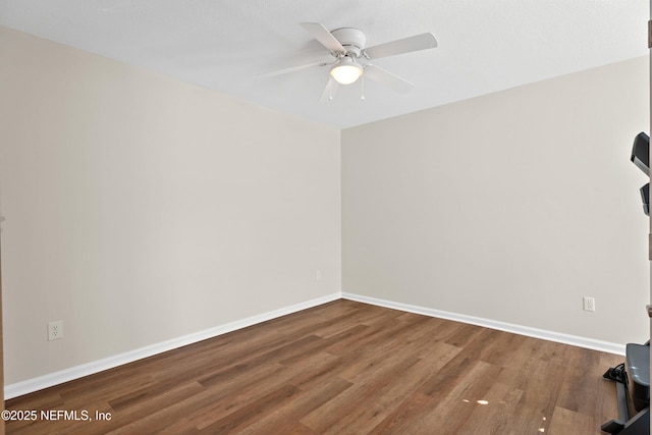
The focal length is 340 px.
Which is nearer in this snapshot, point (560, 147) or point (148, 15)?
point (148, 15)

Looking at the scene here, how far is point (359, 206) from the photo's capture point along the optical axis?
14.7 ft

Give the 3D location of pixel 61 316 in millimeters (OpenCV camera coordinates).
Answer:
(-1853, 693, 2352)

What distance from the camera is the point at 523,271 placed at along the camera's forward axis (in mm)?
3188

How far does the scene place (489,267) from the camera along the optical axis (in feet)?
11.1

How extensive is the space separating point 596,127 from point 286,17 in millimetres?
2651

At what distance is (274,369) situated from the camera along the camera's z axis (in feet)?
8.29

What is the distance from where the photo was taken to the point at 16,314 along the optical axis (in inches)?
85.5

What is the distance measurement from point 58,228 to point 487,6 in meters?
3.12

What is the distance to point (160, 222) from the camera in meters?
2.88

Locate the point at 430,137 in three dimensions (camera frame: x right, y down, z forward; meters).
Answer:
(1.18, -0.91, 3.81)

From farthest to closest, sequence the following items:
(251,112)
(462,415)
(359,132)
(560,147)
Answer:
(359,132)
(251,112)
(560,147)
(462,415)

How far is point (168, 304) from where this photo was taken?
292 centimetres

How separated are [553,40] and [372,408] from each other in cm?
274

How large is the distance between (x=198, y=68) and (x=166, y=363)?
7.82 feet

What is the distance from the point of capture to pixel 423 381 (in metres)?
2.33

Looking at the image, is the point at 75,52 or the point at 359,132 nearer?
the point at 75,52

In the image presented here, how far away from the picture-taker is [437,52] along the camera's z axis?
2508mm

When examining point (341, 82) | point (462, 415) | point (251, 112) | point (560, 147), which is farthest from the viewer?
point (251, 112)

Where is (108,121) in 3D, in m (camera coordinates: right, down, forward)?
(-1.68, -0.74, 2.59)

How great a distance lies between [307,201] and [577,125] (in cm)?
280

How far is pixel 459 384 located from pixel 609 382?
1.00 meters

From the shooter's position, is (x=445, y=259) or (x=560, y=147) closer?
(x=560, y=147)
